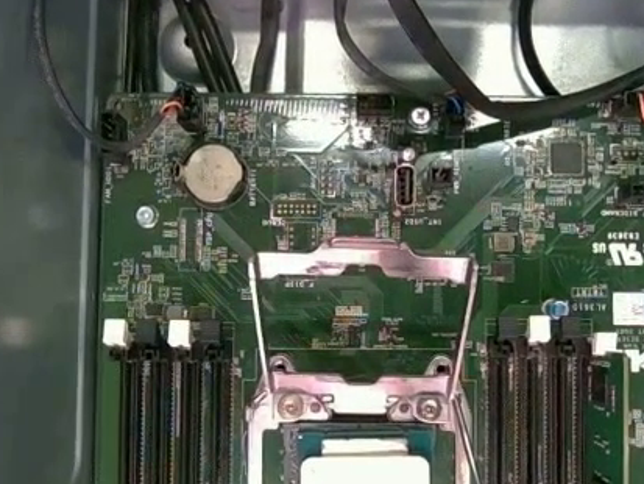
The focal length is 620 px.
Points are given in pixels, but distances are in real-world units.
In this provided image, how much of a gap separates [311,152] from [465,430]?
0.109 m

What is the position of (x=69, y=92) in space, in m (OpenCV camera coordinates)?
(-0.081, -0.047, 0.210)

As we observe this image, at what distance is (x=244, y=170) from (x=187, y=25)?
0.064 metres

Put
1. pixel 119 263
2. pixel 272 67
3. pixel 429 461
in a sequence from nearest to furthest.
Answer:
pixel 429 461, pixel 119 263, pixel 272 67

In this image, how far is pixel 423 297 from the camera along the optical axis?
21.2 cm

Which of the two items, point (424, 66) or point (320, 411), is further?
point (424, 66)

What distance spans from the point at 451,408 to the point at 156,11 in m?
0.185

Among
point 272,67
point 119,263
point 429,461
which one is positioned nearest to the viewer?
point 429,461

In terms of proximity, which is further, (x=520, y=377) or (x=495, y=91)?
(x=495, y=91)

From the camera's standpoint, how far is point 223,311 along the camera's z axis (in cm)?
21.6

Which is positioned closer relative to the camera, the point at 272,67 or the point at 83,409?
the point at 83,409

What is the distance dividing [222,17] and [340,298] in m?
0.119

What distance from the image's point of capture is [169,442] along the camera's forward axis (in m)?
0.208

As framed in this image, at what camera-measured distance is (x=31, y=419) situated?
18.1 centimetres

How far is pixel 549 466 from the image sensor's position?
0.198 metres

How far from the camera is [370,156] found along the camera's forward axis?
22.0 centimetres

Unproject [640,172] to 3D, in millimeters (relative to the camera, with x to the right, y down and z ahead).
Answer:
(113, -25, 212)

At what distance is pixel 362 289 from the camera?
214 mm

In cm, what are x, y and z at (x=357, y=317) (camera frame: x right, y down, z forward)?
(1.3, 2.6, 21.3)

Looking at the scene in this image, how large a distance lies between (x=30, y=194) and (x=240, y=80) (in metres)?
0.092

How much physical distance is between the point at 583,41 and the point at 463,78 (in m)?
0.079

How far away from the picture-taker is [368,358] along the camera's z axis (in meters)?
0.210

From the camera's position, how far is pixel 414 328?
0.211 m
